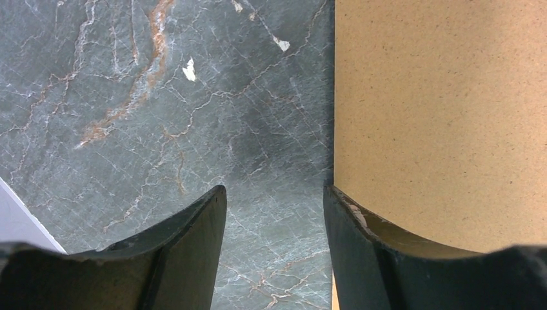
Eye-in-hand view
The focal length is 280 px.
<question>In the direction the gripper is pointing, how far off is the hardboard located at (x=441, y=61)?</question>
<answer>2.0 cm</answer>
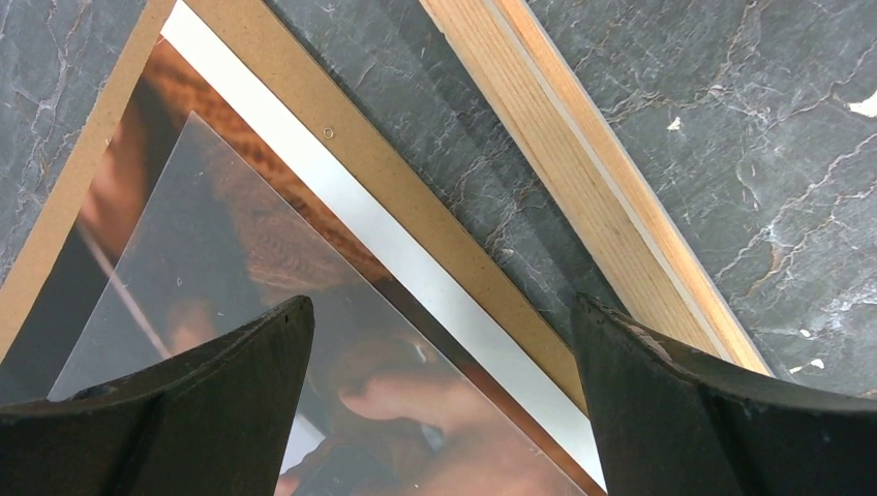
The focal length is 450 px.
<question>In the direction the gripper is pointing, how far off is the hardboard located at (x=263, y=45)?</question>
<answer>8.0 cm</answer>
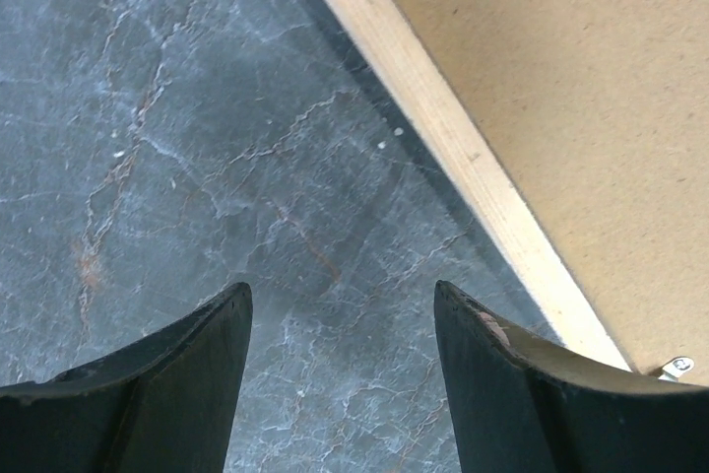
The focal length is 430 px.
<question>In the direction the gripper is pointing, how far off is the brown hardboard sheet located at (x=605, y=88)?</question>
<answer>4.2 cm</answer>
